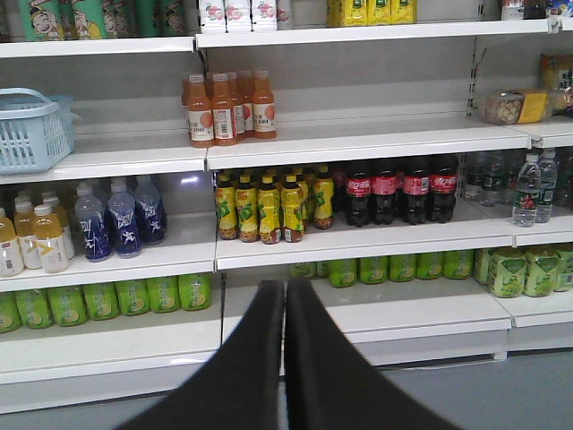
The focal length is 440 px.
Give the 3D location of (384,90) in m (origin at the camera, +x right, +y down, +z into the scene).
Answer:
(0.338, -0.376, 1.494)

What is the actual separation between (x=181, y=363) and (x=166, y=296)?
0.24 metres

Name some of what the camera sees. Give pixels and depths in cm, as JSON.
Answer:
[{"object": "small red-labelled plastic coke bottles", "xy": [388, 190], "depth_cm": 138.9}]

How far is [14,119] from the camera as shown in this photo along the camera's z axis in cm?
101.2

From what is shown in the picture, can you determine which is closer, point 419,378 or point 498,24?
point 498,24

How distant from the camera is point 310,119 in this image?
1503 mm

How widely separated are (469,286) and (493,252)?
0.517ft

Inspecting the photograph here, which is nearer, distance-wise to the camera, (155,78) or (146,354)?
(146,354)

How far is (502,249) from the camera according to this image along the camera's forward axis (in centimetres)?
143.2

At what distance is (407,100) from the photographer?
1511mm

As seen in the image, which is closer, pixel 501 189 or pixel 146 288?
pixel 146 288

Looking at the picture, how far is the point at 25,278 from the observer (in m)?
1.20

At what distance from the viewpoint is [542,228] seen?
136.5 centimetres

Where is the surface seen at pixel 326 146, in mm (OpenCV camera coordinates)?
(116, -154, 1219)

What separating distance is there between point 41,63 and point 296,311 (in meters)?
1.51

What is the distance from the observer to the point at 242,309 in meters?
1.46

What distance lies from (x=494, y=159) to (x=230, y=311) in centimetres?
102.1

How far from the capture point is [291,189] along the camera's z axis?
4.205 ft
